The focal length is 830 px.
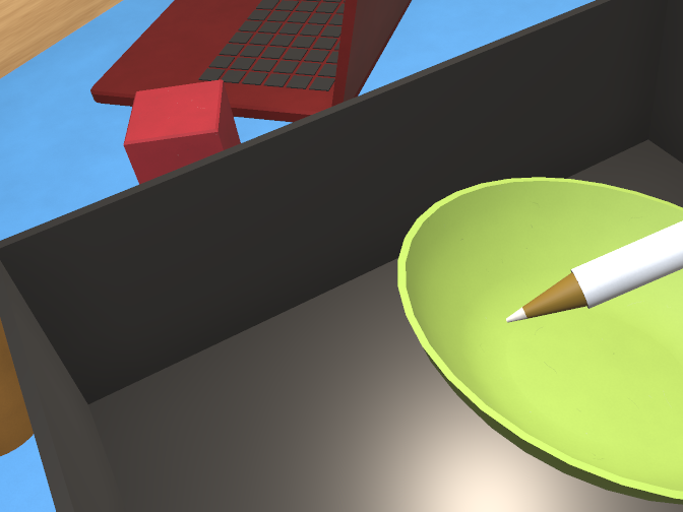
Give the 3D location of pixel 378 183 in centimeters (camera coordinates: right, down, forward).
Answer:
(2.1, -4.0, 46.0)

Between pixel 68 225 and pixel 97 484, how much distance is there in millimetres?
117

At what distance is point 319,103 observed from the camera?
0.62 metres

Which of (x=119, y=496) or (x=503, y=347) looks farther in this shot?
(x=119, y=496)

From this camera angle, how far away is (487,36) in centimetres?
67.7

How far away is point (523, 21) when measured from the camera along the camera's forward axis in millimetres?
686

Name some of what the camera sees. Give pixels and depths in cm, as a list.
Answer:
- bowl [635,362]: 34.3 cm
- block [178,127]: 53.5 cm
- marker [629,267]: 33.4 cm

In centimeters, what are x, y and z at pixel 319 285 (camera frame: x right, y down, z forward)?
(-1.3, 1.7, 48.6)

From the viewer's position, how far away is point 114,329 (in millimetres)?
435

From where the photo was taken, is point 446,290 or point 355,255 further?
point 355,255

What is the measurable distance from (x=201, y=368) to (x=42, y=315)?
0.09 metres

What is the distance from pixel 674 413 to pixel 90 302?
275 millimetres

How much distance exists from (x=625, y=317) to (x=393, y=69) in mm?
354

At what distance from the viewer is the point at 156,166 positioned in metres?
0.54

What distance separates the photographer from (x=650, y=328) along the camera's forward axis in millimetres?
361

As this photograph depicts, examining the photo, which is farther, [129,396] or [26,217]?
[26,217]

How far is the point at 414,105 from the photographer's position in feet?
1.44

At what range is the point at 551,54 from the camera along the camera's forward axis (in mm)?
462
